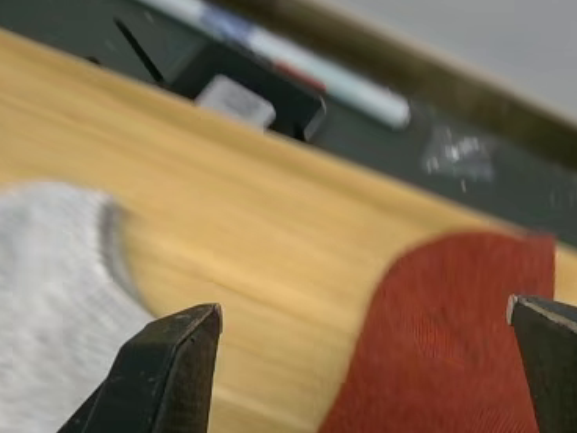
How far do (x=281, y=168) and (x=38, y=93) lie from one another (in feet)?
0.35

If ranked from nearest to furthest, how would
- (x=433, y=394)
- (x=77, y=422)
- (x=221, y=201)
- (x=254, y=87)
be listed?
(x=77, y=422), (x=433, y=394), (x=221, y=201), (x=254, y=87)

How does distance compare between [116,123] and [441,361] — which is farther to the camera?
[116,123]

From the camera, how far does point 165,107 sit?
26.4cm

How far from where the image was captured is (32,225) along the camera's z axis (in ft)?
0.72

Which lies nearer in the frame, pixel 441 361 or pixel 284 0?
pixel 441 361

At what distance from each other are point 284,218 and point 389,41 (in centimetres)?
86.1

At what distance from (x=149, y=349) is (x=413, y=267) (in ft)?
0.54

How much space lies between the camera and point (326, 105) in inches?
42.19

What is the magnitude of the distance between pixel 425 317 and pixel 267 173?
0.09 meters

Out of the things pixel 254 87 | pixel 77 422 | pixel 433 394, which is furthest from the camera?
pixel 254 87

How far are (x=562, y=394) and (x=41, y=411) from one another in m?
0.16

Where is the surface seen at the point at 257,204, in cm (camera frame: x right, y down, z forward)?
(-1.2, -0.4, 24.7)

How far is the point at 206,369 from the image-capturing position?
96mm

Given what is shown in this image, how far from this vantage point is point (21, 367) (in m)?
0.20

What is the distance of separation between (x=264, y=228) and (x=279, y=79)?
2.637 feet

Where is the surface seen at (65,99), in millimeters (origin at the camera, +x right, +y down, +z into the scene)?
(-93, -48, 263)

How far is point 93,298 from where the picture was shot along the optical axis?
0.677ft

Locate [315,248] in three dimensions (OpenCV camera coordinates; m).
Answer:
(0.011, 0.013, 0.241)

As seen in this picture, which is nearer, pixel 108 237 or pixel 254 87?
pixel 108 237

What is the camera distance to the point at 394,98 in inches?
41.55

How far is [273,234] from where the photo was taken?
24.2 cm

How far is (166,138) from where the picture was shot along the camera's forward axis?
0.843 feet
